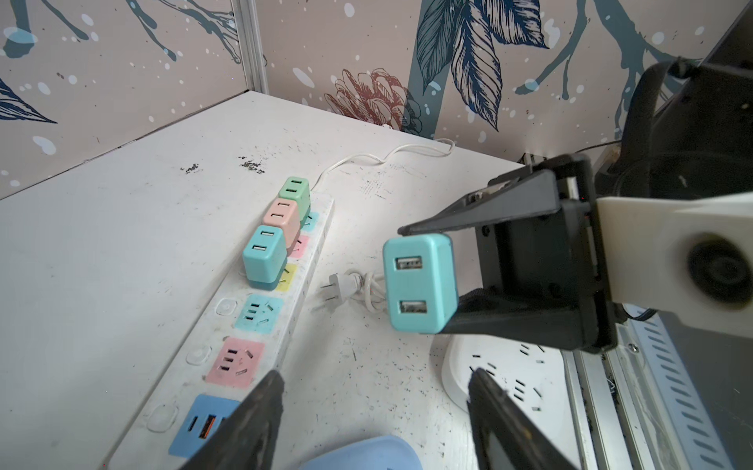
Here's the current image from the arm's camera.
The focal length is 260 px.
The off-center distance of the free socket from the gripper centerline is 10.7 centimeters left.
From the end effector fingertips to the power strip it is 19.9 centimeters.
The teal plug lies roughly 4.1 centimeters from the fingertips.
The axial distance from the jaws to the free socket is 13.0 centimeters.
